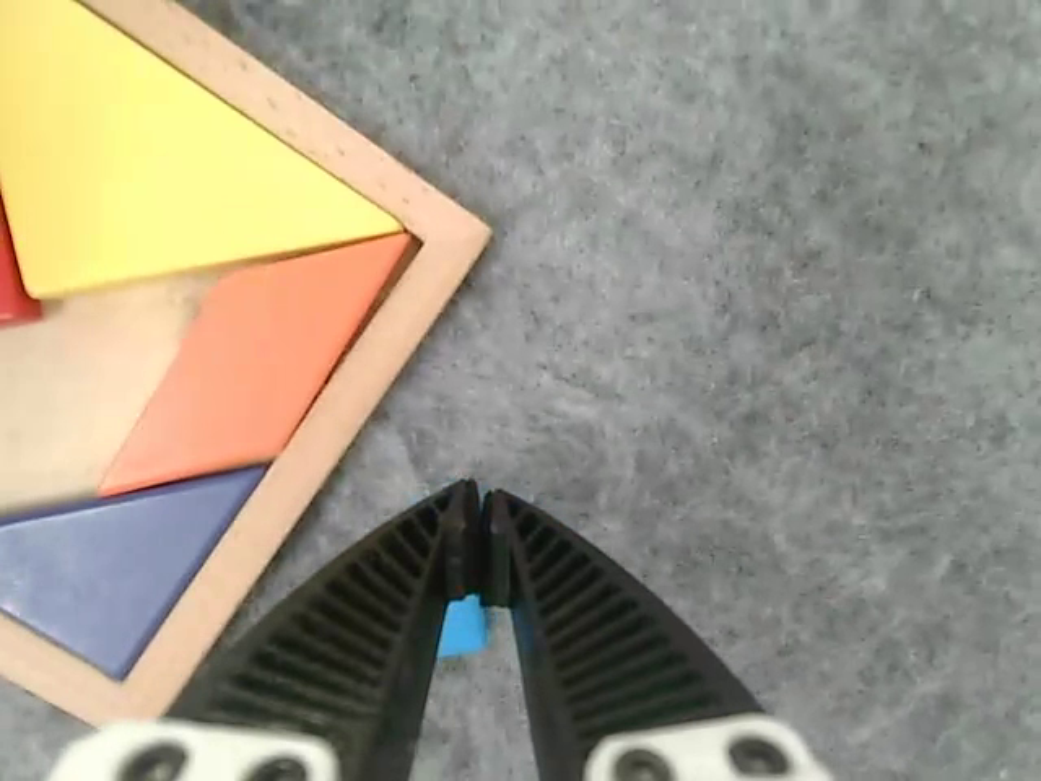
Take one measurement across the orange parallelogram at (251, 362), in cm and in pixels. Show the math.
Real size ≈ 2.8 cm
Edges: (190, 322), (313, 402)
Size in pixels = √((313 - 190)² + (402 - 322)²) = 147 px
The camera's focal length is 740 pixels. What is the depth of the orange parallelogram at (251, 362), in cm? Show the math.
Depth = focal length × real size / size in pixels = 740 × 2.8 / 147 = 14.1 cm
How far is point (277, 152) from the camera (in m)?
0.141
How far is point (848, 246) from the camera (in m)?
0.167
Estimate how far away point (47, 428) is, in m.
0.146
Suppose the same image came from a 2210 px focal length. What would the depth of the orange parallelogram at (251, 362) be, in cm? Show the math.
Depth = focal length × real size / size in pixels = 2210 × 2.8 / 147 = 42.1 cm
